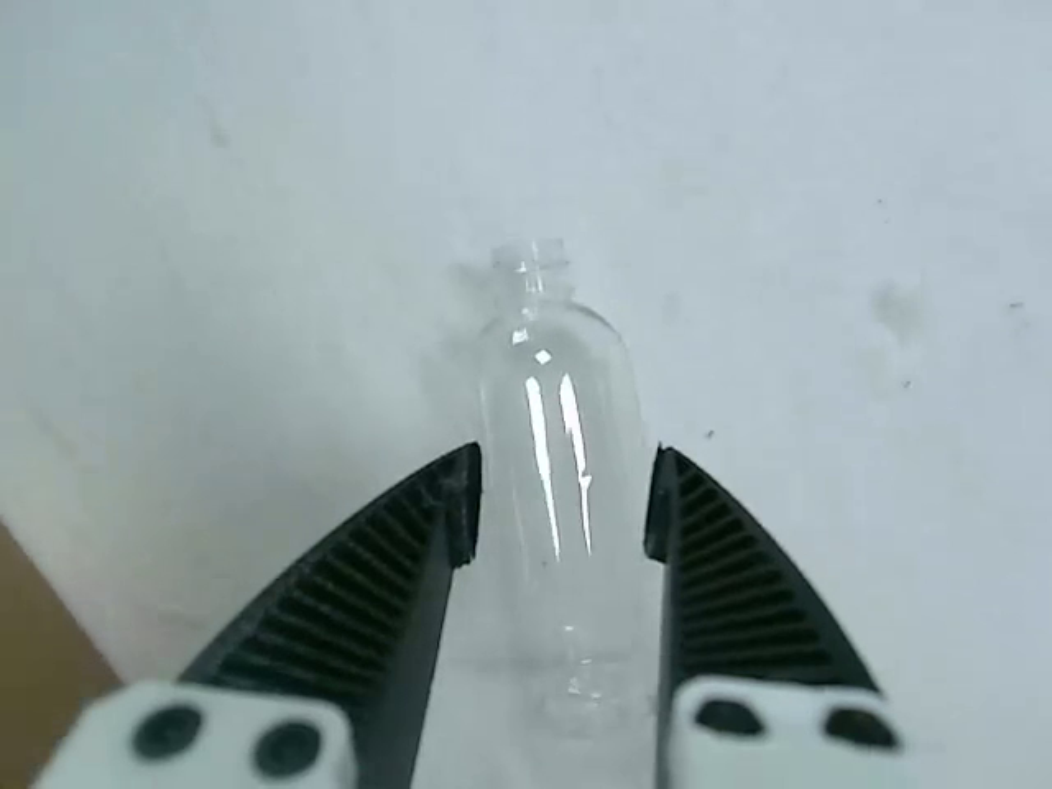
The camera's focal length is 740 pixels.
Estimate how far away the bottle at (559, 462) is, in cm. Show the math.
True size ≈ 13.5 cm
Edge pixels: (553, 240), (568, 738)
Size in pixels = √((568 - 553)² + (738 - 240)²) = 498 px
Distance from the camera = focal length × true size / size in pixels = 740 × 13.5 / 498 = 20.1 cm
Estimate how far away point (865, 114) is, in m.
0.190
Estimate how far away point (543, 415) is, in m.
0.202
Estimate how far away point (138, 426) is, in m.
0.229
